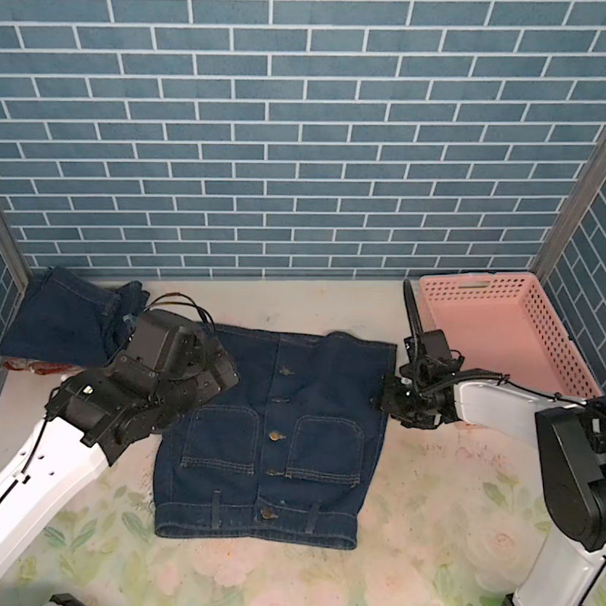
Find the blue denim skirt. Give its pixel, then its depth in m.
(63, 318), 1.060 m
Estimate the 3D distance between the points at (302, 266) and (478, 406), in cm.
64.8
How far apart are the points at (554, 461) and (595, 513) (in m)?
0.055
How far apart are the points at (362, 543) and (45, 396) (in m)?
0.651
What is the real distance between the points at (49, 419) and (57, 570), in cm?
47.1
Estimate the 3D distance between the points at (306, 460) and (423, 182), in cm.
60.2
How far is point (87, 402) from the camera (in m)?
0.502
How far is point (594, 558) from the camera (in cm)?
54.2
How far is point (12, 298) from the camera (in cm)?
121.9
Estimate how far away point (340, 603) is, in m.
0.809
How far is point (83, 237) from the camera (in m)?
1.194
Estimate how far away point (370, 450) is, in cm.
95.0
